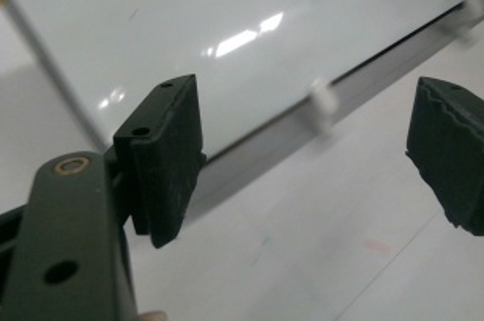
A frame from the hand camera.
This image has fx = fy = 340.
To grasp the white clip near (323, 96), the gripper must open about 0.6 inches.
